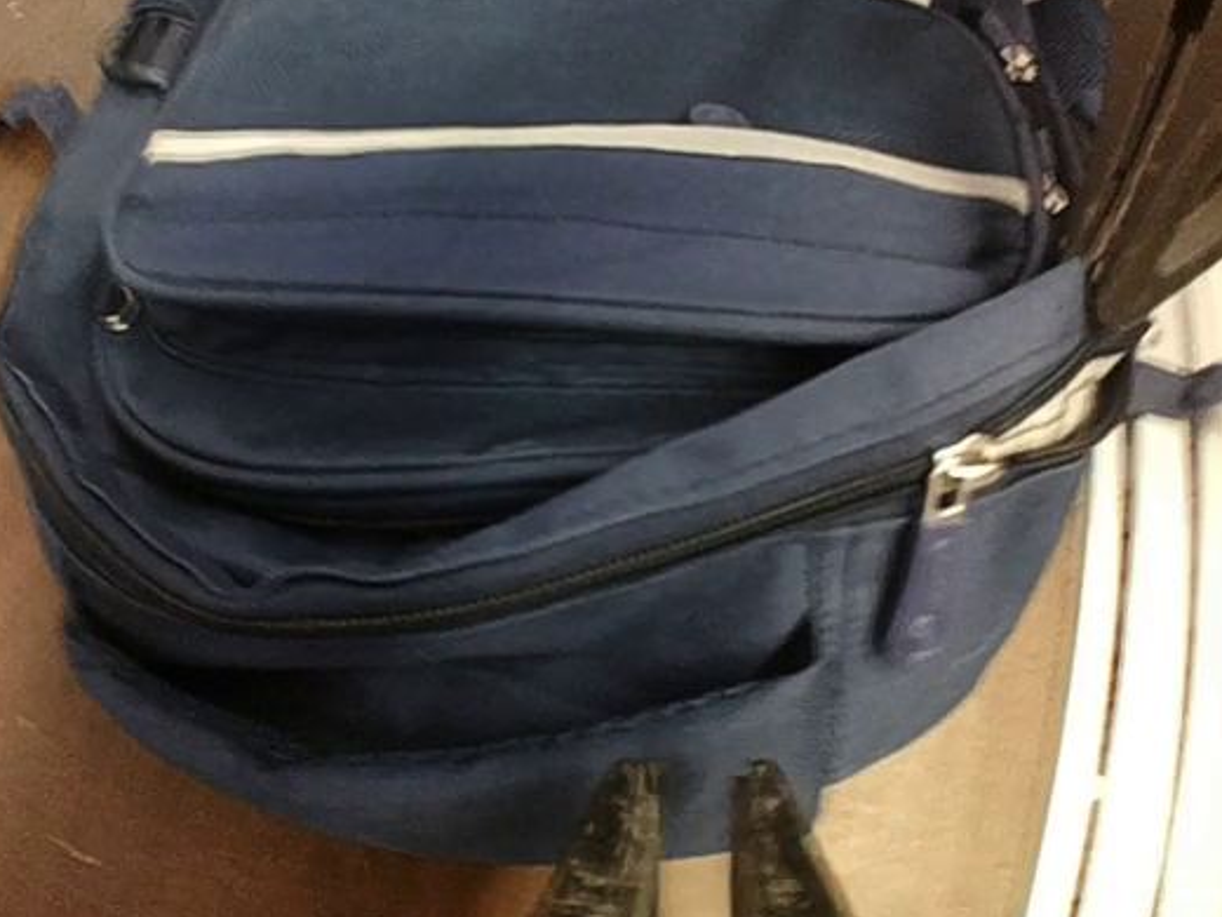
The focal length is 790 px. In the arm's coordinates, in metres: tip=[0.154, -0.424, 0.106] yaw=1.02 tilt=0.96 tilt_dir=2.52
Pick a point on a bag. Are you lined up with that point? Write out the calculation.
Bag: at (553, 360)
Where the gripper would land if lowered vertically: (648, 802)
Offset right in the image: about -0.025 m
Offset up in the image: about 0.079 m
Image right, in the arm's axes = (cos(yaw), sin(yaw)) = (cos(1.02), sin(1.02)) = (0.523, 0.852)
Image up, in the arm's axes = (-sin(yaw), cos(yaw)) = (-0.852, 0.523)
Move = offset right * image right + offset up * image up = -0.025 * (0.523, 0.852) + 0.079 * (-0.852, 0.523) = (-0.080, 0.020) m
Target = tip + move = (0.154, -0.424) + (-0.080, 0.020) = (0.074, -0.404) m
Distance to move = sqrt((-0.080)^2 + 0.020^2) = 0.082 m
Lined up (within 0.02 m)? 0.082 >= 0.02, so no
